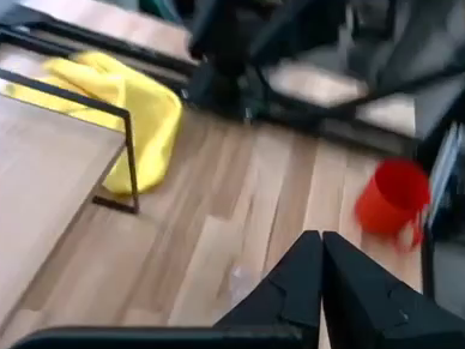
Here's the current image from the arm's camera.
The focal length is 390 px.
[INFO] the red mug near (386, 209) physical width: 8.1 cm
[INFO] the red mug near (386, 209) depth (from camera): 51.1 cm
